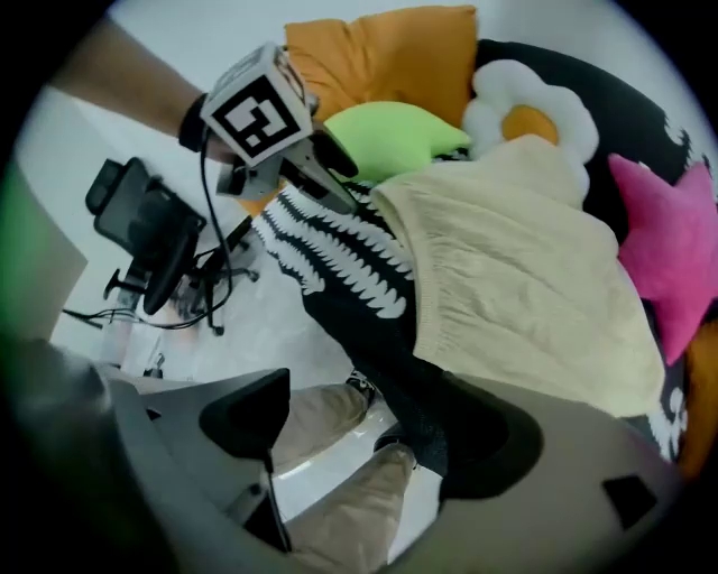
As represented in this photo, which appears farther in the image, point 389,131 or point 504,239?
point 389,131

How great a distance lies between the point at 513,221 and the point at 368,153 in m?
0.248

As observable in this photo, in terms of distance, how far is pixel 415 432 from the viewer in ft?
0.480

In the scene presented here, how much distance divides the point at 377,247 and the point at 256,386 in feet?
0.705

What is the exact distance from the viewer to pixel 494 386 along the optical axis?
0.432ft

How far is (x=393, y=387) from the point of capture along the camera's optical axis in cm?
17.6

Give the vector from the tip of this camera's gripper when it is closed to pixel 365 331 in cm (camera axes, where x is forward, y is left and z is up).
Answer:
(10.0, -1.2, -0.1)

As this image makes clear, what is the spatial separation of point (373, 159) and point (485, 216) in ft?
0.673

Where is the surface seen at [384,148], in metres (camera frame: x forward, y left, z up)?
(0.237, -0.039, 0.235)

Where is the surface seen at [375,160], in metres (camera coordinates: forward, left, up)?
(0.254, -0.025, 0.221)

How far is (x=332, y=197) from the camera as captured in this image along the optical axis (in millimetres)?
190

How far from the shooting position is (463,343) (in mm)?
157

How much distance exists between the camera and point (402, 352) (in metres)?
0.180

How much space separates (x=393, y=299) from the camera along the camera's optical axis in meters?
0.203

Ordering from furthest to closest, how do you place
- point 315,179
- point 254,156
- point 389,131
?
1. point 389,131
2. point 315,179
3. point 254,156

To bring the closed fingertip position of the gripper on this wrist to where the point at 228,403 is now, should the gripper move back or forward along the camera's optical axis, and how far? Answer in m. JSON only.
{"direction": "back", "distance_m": 0.067}

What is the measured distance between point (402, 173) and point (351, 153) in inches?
3.88

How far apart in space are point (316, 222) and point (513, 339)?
33.8cm

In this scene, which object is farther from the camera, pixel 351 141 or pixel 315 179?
pixel 351 141

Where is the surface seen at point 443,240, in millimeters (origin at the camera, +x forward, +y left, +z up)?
(200, -105, 61)

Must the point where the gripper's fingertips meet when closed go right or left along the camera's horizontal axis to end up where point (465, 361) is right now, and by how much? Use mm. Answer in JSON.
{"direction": "right", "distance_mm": 115}

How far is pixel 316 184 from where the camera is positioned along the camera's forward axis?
178mm

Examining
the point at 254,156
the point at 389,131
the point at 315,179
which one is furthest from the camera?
the point at 389,131

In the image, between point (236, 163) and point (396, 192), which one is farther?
point (396, 192)

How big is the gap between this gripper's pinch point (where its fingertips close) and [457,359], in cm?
12.0

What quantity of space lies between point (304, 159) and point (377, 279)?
0.530ft

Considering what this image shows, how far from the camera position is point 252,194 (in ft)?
0.548
